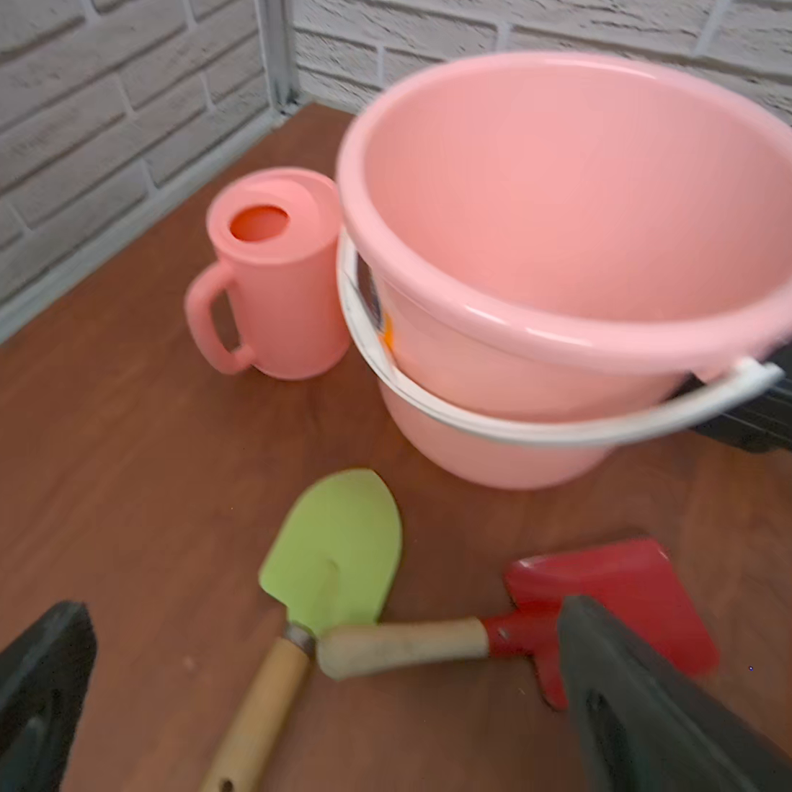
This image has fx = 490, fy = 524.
### how far is the green trowel at (332, 550) in front of gripper along the direction its pointing
[inches] Use a full sentence.
Ignoring sideways offset, the green trowel at (332, 550) is ahead of the fingertips along the gripper's pointing direction by 6 inches.

### how far is the red square-bladed toy spade at (625, 586) in front of gripper along the direction its pointing
[inches] Use a full sentence.
Ignoring sideways offset, the red square-bladed toy spade at (625, 586) is ahead of the fingertips along the gripper's pointing direction by 5 inches.

### Must the end effector translate rightward to align with the red square-bladed toy spade at (625, 586)?
Yep

